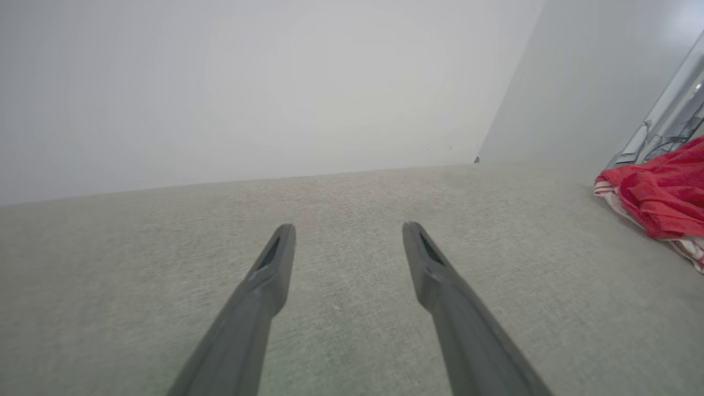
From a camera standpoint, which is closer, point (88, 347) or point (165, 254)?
point (88, 347)

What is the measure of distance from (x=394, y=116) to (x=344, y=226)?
350 millimetres

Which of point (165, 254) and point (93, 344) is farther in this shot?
point (165, 254)

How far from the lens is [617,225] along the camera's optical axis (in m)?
0.297

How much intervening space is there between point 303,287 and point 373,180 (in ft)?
0.558

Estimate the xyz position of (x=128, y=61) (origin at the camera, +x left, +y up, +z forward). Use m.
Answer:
(0.261, 0.150, 0.305)

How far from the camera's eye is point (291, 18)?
349 millimetres

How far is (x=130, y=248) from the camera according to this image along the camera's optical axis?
7.49 inches

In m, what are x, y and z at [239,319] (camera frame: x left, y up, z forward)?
(0.027, -0.032, 0.064)

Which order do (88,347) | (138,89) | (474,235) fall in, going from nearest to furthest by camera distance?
(88,347)
(474,235)
(138,89)

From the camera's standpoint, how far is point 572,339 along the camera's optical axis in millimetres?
166

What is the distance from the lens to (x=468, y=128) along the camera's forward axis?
2.088 feet

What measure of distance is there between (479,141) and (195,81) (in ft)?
2.053

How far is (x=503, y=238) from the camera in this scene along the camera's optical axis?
0.795ft

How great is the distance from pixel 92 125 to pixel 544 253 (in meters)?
0.525

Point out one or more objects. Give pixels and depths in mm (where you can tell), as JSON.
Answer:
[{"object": "white wall", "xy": [275, 83], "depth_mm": 397}, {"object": "garment", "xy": [654, 198]}]

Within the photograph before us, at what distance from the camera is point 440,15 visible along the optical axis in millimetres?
451

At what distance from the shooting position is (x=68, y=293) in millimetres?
155
